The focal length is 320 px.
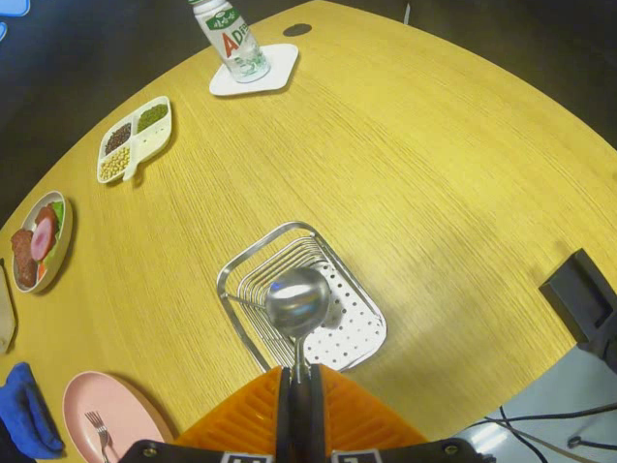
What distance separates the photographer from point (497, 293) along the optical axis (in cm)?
21.8

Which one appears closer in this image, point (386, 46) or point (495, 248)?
point (495, 248)

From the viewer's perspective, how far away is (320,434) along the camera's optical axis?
8.1 cm

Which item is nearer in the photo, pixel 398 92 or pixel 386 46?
pixel 398 92

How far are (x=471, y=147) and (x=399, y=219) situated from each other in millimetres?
123

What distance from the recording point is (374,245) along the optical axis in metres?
0.270

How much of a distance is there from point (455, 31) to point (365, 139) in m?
0.347

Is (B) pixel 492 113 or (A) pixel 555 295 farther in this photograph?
(B) pixel 492 113

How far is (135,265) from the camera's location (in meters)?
0.347

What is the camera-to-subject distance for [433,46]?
1.252 feet

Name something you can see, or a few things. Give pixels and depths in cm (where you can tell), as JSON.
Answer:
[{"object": "white coaster", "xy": [277, 70], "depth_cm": 42.8}, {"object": "wooden table", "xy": [449, 175], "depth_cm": 27.9}, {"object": "bottle", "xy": [228, 36], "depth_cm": 34.9}, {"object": "blue cloth", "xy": [25, 413]}, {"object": "wire cutlery holder", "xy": [354, 329]}, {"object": "pink plate", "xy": [130, 413], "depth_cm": 25.0}]

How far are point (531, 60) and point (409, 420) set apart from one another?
50.6cm

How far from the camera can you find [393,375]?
21.5cm

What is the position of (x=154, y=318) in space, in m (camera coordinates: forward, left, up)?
(0.303, 0.167, -0.106)

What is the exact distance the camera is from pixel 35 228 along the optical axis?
1.468 ft

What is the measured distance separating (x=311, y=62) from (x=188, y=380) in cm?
51.2

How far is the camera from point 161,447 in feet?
0.199

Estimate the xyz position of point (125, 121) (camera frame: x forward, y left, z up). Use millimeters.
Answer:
(503, 347, 247)
